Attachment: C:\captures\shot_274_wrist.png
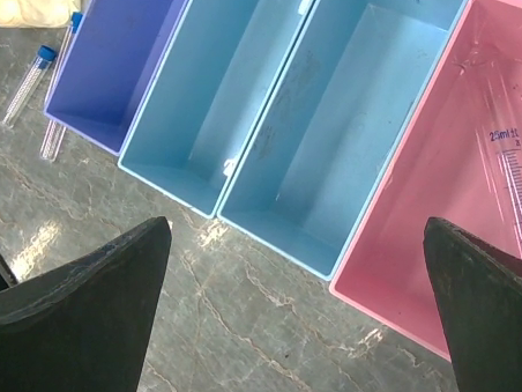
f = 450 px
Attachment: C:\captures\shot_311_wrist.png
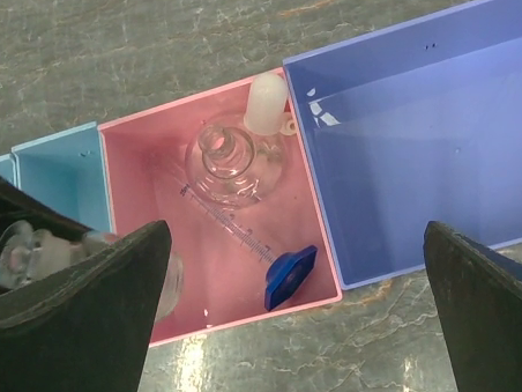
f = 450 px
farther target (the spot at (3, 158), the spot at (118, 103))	The spot at (118, 103)
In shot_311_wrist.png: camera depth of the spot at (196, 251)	0.39 m
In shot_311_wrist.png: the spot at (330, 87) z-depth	0.37 m
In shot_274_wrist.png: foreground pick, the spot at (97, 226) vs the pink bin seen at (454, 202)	The pink bin seen at (454, 202)
